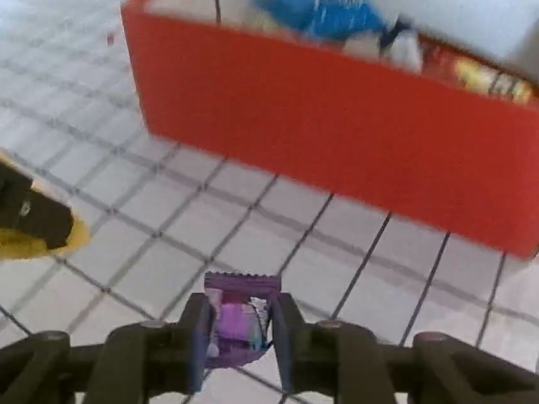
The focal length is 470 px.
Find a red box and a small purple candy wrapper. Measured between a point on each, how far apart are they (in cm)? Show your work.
Red box: pixel (485, 169), depth: about 21.9 cm
Small purple candy wrapper: pixel (238, 298), depth: about 14.3 cm
Difference in the image plane: about 13.3 cm
Depth difference = 21.9 - 14.3 = 7.6 cm
Distance = sqrt(difference in the image plane^2 + depth difference^2) = sqrt(13.3^2 + 7.6^2) = 15.3 cm
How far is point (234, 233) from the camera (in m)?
0.278
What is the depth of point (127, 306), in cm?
24.6
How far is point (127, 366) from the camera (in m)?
0.078
